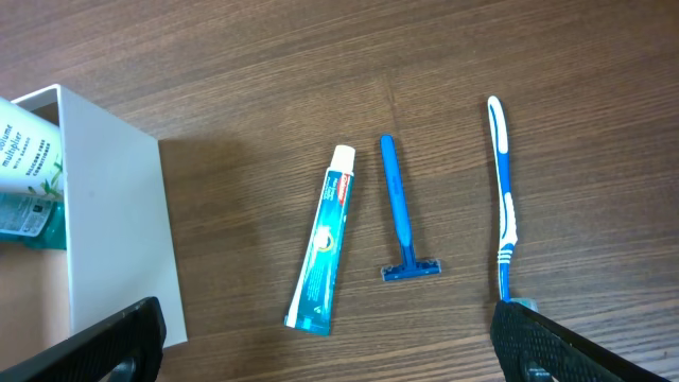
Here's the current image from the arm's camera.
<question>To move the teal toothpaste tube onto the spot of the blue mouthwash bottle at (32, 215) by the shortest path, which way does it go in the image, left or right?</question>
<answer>Left.</answer>
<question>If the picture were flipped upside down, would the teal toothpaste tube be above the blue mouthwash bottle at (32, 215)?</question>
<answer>Yes.</answer>
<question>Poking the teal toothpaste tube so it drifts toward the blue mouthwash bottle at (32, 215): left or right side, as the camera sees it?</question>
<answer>Right.</answer>
